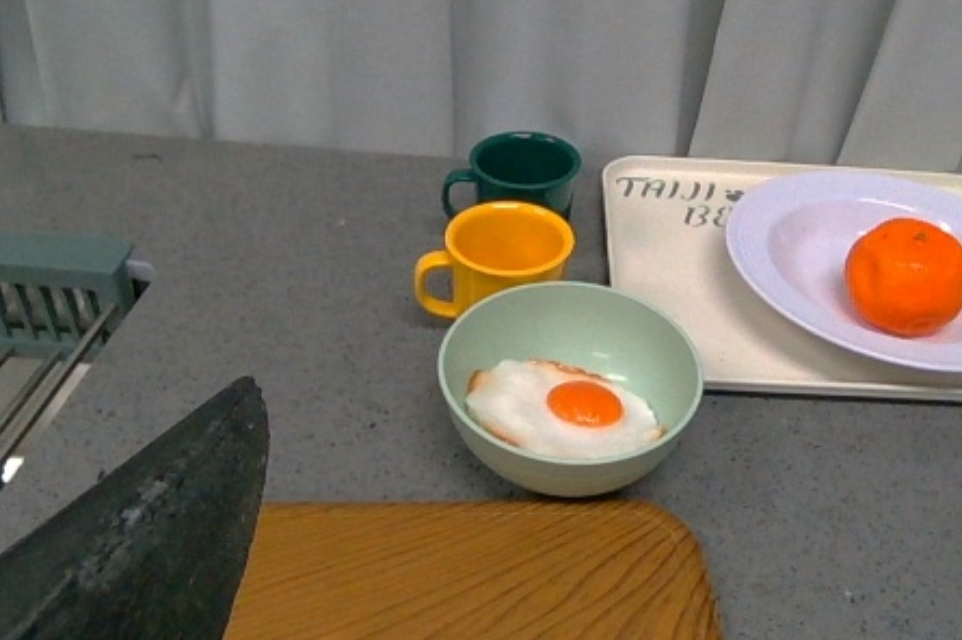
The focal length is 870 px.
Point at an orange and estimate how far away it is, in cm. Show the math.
Pixel: (904, 271)
Opposite edges: (907, 219), (907, 336)
Size in the image = 336 − 219 = 117 px
True size ≈ 7.5 cm
Depth = focal length × true size / size in the image = 870 × 7.5 / 117 = 55.8 cm
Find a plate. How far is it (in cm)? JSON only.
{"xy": [794, 228], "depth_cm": 63.8}
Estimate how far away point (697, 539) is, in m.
0.418
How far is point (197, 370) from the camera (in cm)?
49.9
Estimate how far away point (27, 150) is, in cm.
71.0
